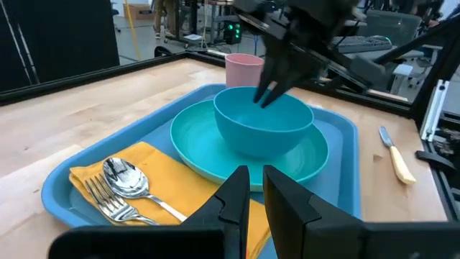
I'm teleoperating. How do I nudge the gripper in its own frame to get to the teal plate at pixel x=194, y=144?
left 73 millimetres, then down 94 millimetres, then forward 258 millimetres

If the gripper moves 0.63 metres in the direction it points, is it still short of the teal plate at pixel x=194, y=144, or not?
no

